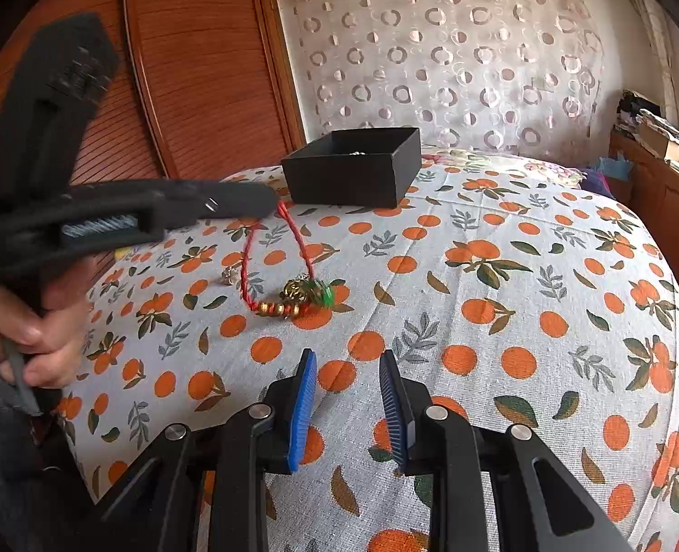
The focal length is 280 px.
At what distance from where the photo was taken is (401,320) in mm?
164

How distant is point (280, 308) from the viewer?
0.592 ft

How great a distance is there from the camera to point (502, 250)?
19.5 cm

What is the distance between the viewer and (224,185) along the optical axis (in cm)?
12.2

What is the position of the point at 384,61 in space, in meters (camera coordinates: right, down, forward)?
(0.310, -1.581, 1.602)

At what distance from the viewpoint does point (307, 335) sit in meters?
0.169

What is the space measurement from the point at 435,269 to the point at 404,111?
2.081 metres

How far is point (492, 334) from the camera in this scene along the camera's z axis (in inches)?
5.59

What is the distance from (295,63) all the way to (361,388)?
2.537m

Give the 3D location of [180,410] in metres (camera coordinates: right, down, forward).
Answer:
(-0.099, 0.081, 0.138)

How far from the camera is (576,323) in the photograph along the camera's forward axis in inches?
5.09

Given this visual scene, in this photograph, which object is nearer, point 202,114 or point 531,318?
point 531,318

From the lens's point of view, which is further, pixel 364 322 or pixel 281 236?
pixel 281 236

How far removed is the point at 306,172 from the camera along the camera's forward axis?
284 mm

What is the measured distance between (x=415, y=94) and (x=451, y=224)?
199.1 cm

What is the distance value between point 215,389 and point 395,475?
0.112m

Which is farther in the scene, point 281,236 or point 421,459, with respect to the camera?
point 281,236

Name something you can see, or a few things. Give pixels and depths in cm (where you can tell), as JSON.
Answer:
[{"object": "bracelet", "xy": [299, 301]}, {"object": "wooden headboard", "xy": [203, 82], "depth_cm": 81.4}, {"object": "orange-print cover", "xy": [509, 301], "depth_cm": 15.6}]
